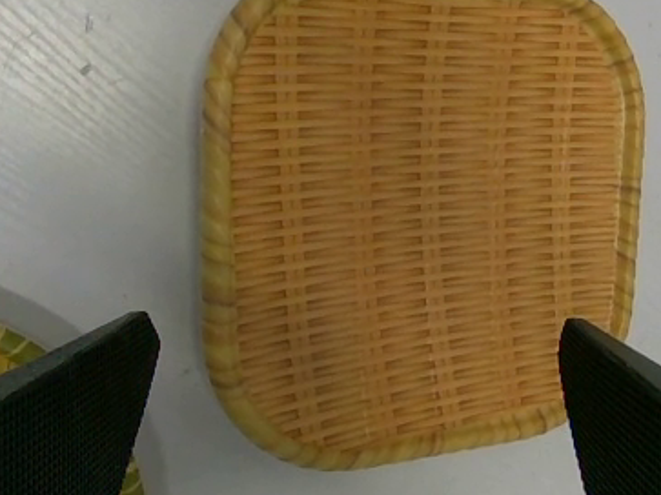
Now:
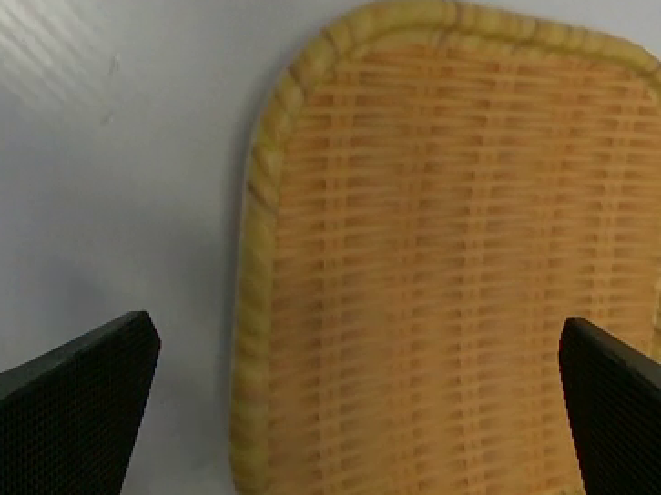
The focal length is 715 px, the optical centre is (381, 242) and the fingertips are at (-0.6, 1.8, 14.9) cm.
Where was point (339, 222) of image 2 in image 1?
[293, 151]
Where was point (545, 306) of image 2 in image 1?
[506, 234]
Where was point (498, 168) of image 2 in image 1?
[443, 103]
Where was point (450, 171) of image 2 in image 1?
[397, 107]
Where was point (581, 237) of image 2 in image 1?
[535, 168]
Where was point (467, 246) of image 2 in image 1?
[422, 176]
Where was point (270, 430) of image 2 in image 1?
[240, 333]
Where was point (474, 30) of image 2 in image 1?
out of view
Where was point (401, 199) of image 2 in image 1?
[352, 131]
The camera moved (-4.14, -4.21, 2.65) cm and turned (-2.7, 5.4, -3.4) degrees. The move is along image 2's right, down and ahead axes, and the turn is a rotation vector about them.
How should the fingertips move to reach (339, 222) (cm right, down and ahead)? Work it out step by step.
Match in image 1: (293, 151)
Lens distortion: small
Without the rotation = (293, 151) rotated by (2.7, -5.4, 3.4) degrees = (229, 108)
Parallax in y = 108 − 222 = -114 px
Pixels from centre = 108 − 242 = -134 px
Depth = (focal length × move down − pixels from centre × move ahead) ÷ parallax = (715 × (-4.21) − (-134) × 2.65) ÷ (-114) = (-3010.15 − (-355.1)) ÷ (-114) = -2655.05 ÷ (-114) = 23.3 cm
Right of the camera = (x − centre x) × depth ÷ focal length = (339 − 381) × 23.3 ÷ 715 = -1.4 cm
Down from the camera = (y − centre y) × depth ÷ focal length = (222 − 242) × 23.3 ÷ 715 = -0.7 cm
From the fingertips = (right, down, depth) − fingertips = (-1.4, -0.7, 23.3) − (-0.6, 1.8, 14.9) = (-0.8, -2.5, 8.4) cm
Between the fingers? no
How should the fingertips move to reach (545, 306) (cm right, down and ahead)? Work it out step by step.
Match in image 1: (506, 234)
Lens distortion: small
Without the rotation = (506, 234) rotated by (2.7, -5.4, 3.4) degrees = (439, 206)
Parallax in x = 439 − 545 = -106 px
Pixels from centre = 439 − 381 = 58 px
Depth = (focal length × move right − pixels from centre × move ahead) ÷ parallax = (715 × (-4.14) − 58 × 2.65) ÷ (-106) = (-2960.1 − 153.7) ÷ (-106) = -3113.8 ÷ (-106) = 29.4 cm
Right of the camera = (x − centre x) × depth ÷ focal length = (545 − 381) × 29.4 ÷ 715 = 6.7 cm
Down from the camera = (y − centre y) × depth ÷ focal length = (306 − 242) × 29.4 ÷ 715 = 2.6 cm
From the fingertips = (right, down, depth) − fingertips = (6.7, 2.6, 29.4) − (-0.6, 1.8, 14.9) = (7.3, 0.8, 14.5) cm
Between the fingers? no
